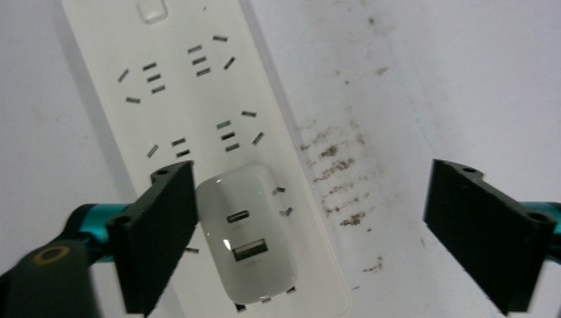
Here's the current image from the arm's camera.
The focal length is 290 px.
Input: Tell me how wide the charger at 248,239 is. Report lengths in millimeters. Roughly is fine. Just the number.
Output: 37
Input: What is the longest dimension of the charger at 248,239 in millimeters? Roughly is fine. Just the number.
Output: 61
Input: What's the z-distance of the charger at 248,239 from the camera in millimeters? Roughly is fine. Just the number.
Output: 133
